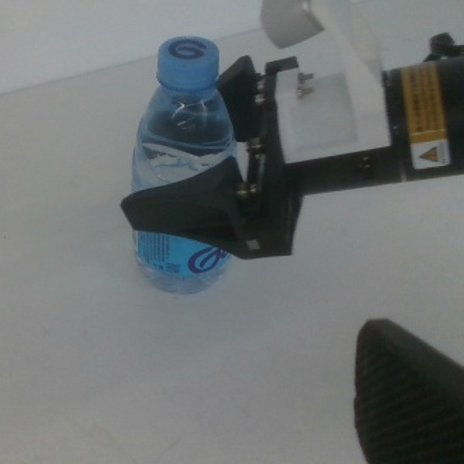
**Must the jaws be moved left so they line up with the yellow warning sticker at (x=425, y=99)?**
no

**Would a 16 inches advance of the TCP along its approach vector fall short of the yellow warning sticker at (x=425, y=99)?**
no

